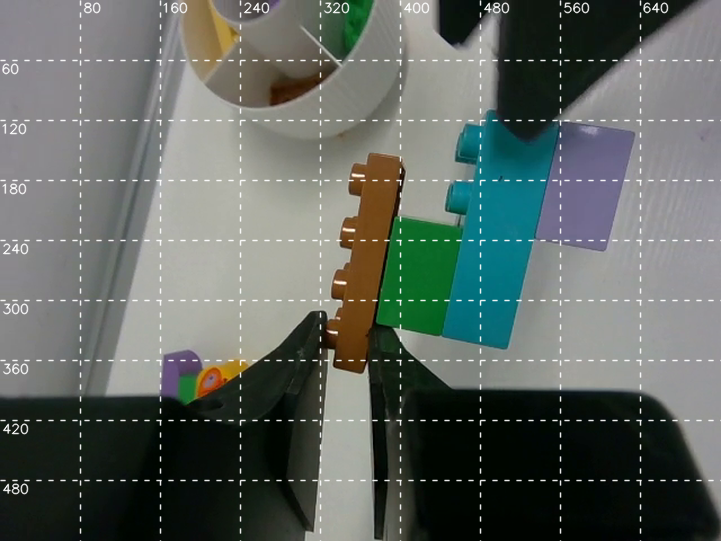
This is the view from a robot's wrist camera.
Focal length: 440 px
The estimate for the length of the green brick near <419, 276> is 30 millimeters.
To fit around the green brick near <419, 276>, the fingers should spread 19 millimeters.
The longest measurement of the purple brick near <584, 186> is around 31 millimeters.
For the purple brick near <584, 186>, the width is 19 millimeters.
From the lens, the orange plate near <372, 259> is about 123 millimeters away.
